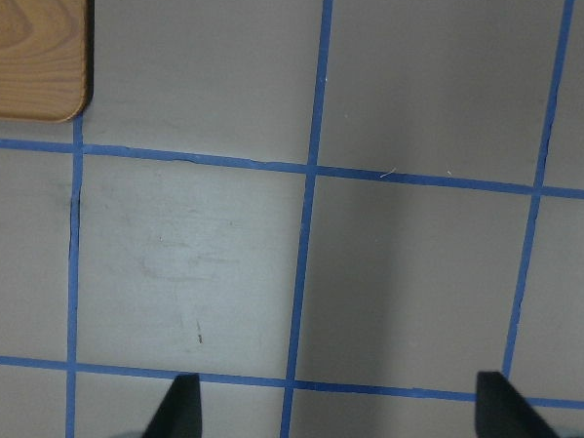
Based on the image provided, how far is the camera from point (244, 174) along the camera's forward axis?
0.471m

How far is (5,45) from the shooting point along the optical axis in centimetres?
45.1

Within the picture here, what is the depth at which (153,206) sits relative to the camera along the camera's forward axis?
0.476 m

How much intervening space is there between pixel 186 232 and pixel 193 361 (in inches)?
5.67

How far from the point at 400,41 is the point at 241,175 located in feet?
0.689

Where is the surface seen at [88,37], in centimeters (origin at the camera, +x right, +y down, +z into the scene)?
(-20.2, -18.0, 45.1)

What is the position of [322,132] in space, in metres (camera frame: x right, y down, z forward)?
(0.031, -0.090, 0.464)

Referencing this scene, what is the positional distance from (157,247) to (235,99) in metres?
0.175

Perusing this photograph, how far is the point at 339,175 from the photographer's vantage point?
471 millimetres

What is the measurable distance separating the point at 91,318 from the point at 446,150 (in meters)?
0.419

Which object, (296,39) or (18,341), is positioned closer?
(296,39)

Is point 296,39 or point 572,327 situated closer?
point 296,39

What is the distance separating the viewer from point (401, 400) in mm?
506

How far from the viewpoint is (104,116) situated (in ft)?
1.519

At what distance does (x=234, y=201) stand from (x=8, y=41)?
272 mm

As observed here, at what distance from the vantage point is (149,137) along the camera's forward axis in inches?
18.34

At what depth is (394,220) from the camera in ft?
1.566

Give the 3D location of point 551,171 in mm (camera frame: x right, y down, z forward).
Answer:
(274, -50, 469)

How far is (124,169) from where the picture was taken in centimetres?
47.0

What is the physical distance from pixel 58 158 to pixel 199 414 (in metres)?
0.405
